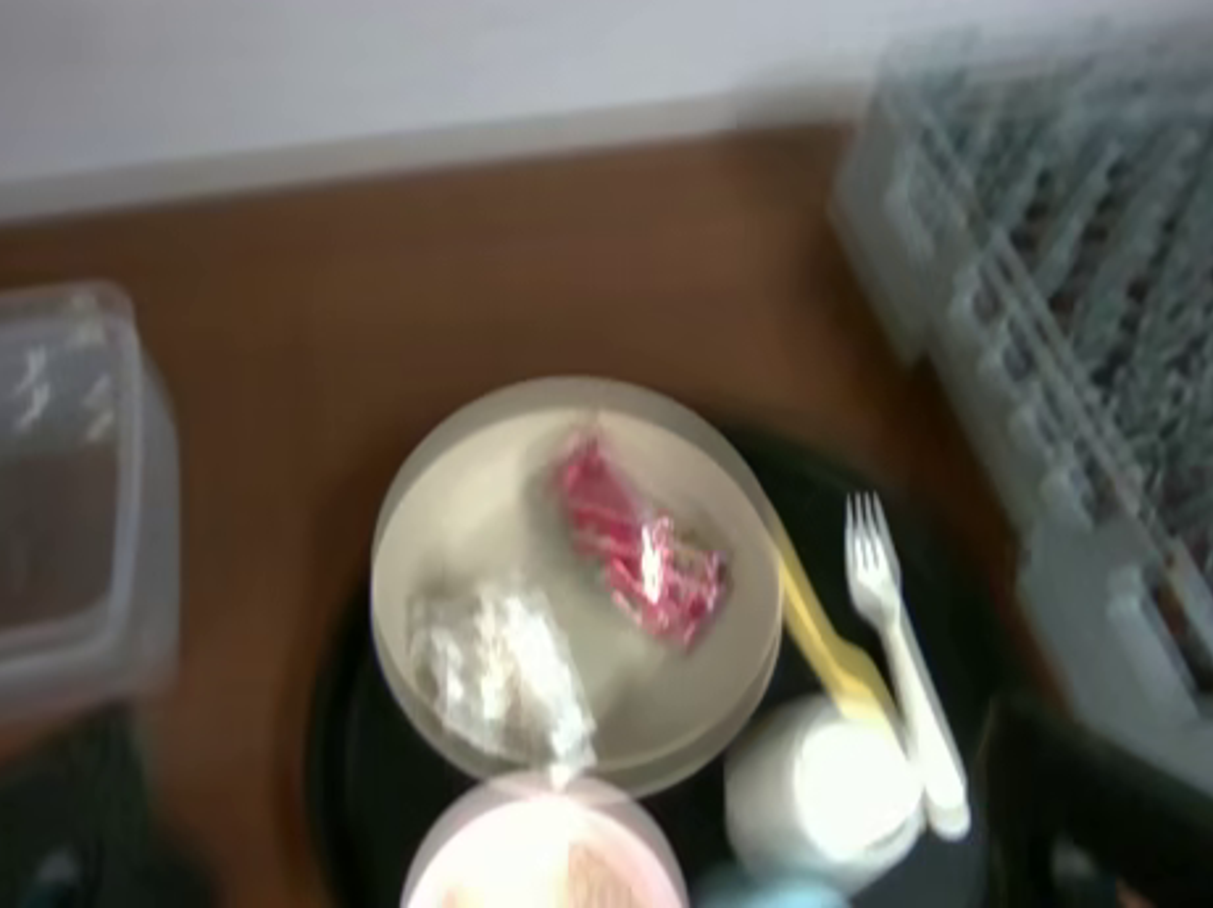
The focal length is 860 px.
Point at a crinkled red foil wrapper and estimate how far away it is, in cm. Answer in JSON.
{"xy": [664, 575], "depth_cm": 44.7}
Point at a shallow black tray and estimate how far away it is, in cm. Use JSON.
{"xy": [385, 785], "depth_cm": 41.3}
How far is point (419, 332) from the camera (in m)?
0.556
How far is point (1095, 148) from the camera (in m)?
0.628
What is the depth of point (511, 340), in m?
0.555
